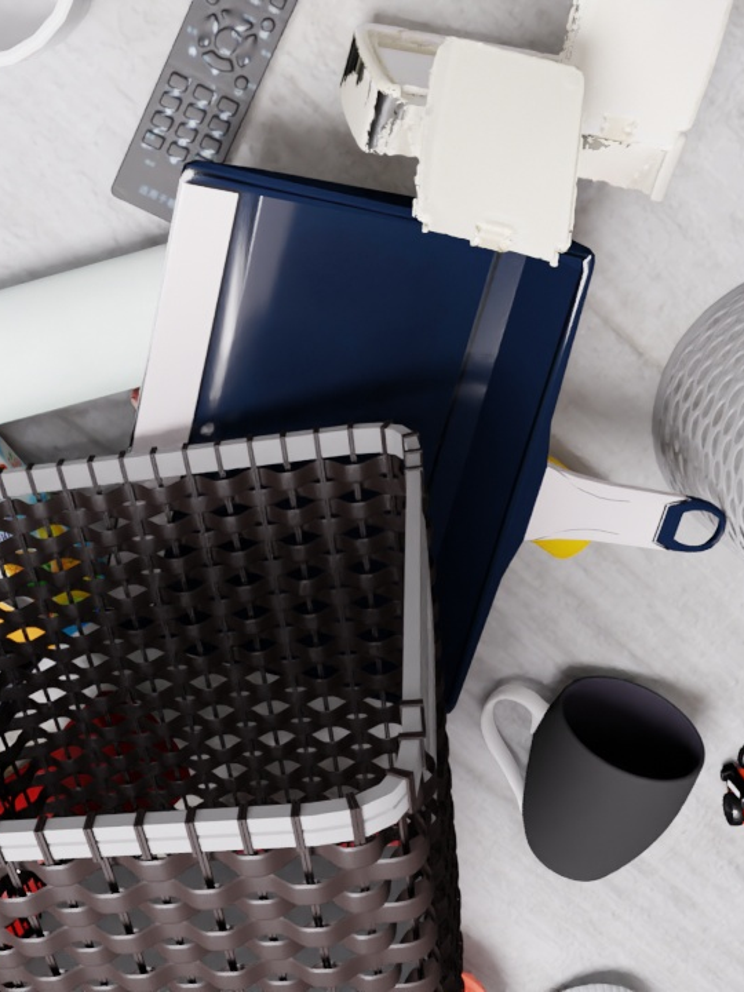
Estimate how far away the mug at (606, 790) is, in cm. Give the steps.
Edges: (483, 738), (702, 738)
Real span ≈ 12.6 cm
Apparent span = 702 − 483 = 219 px
Focal length ≈ 1260 px
Distance from the camera = focal length × real span ÷ apparent span = 1260 × 12.6 ÷ 219 = 72.5 cm
